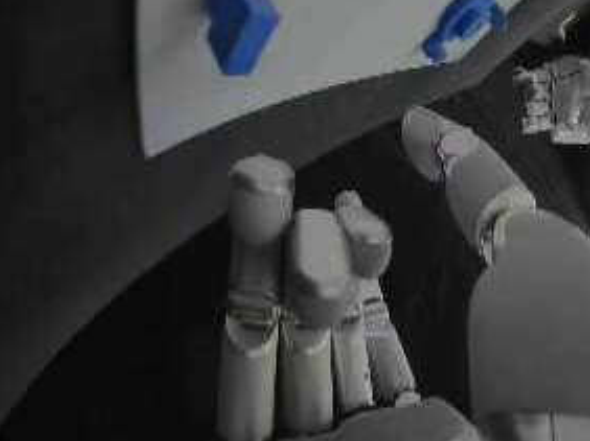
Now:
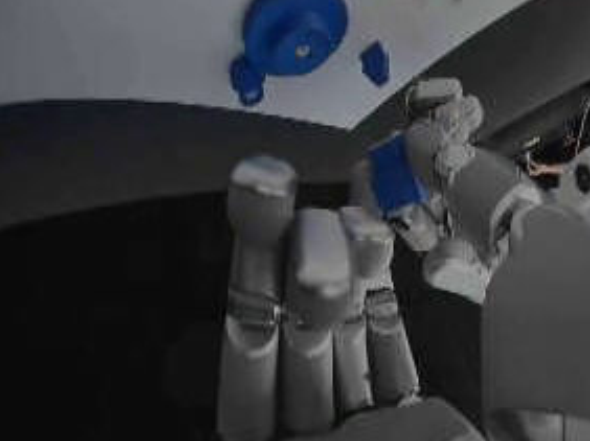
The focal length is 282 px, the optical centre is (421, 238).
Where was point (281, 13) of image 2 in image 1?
[471, 8]
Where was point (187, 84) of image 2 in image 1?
[395, 59]
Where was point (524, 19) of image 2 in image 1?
out of view
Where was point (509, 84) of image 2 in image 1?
out of view
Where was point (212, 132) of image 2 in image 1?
[385, 88]
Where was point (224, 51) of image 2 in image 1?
[424, 33]
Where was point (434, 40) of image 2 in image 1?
out of view
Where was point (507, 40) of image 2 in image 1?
out of view
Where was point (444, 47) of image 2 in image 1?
out of view
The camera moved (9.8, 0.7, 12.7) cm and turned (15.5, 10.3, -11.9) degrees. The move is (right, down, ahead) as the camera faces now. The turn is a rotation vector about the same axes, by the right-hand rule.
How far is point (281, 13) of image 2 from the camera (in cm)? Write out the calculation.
Match in image 1: (471, 8)
Lens distortion: too large to triangulate
Depth ≈ 11.6 cm
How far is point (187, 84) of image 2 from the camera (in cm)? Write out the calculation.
Match in image 1: (395, 59)
Lens distortion: too large to triangulate
Depth ≈ 12.9 cm
